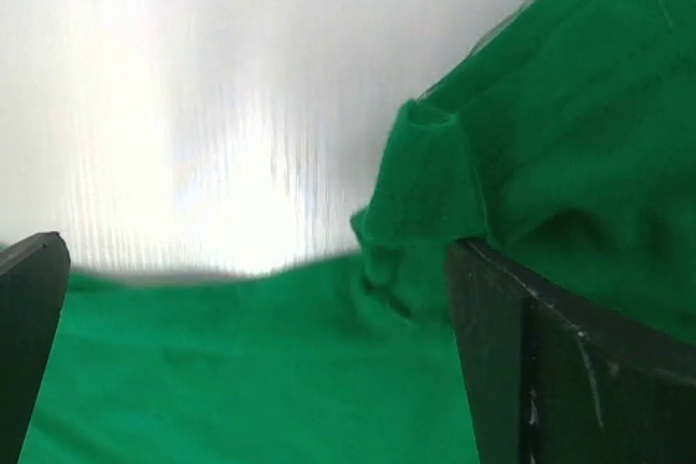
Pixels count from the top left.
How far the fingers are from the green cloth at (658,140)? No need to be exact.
9 centimeters.
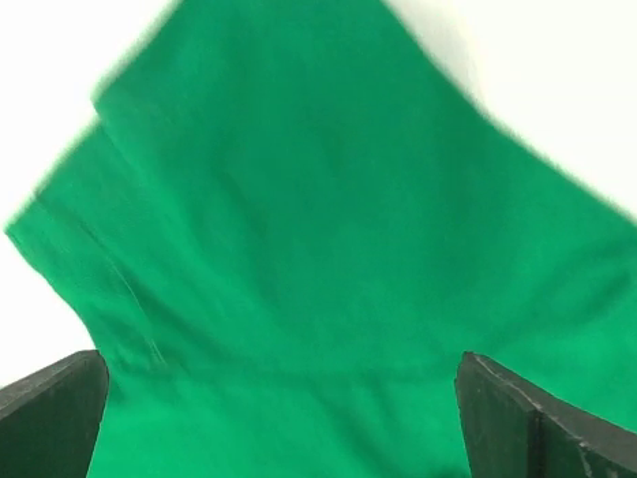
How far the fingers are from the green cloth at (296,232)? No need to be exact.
7 centimeters.
